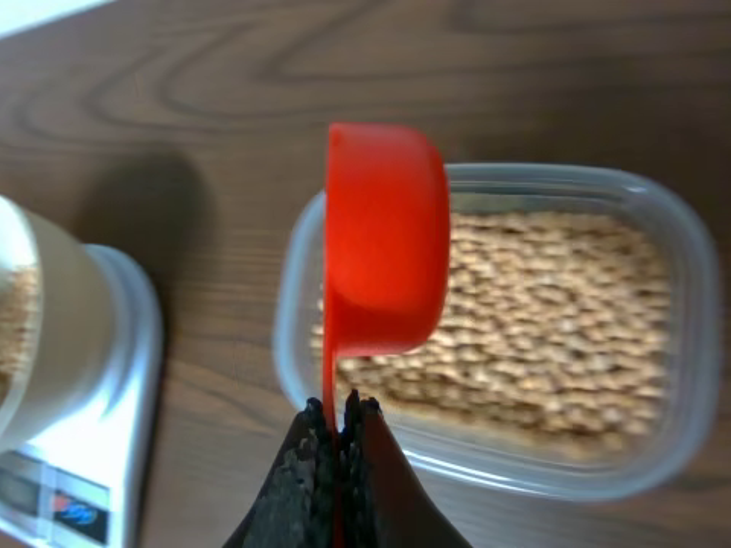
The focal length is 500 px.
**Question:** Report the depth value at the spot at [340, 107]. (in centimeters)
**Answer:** around 31.6 centimeters

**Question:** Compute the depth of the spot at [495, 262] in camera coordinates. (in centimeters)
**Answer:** around 21.2 centimeters

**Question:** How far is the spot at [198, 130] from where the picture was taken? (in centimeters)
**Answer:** around 36.4 centimeters

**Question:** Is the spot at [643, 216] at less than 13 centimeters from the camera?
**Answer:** no

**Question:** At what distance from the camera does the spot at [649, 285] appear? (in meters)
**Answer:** around 0.184 meters

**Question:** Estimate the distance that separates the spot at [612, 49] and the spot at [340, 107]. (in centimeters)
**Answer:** around 15.2 centimeters

